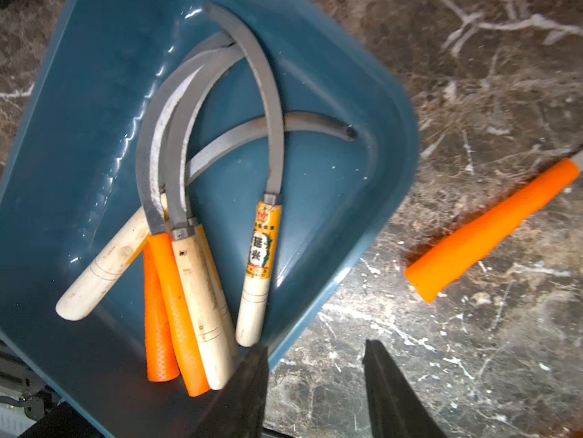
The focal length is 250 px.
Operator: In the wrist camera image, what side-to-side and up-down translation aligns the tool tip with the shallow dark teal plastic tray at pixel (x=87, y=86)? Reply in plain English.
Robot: Go 18.1 cm to the left and 8.2 cm up.
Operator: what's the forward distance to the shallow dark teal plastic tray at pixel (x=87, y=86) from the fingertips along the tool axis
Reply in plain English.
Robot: Still 15.1 cm.
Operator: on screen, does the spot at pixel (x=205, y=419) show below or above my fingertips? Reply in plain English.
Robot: The spot at pixel (x=205, y=419) appears below the fingertips in the picture.
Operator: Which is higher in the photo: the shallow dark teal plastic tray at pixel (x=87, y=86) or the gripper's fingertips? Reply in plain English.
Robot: In the photo, the shallow dark teal plastic tray at pixel (x=87, y=86) appears higher than the gripper's fingertips.
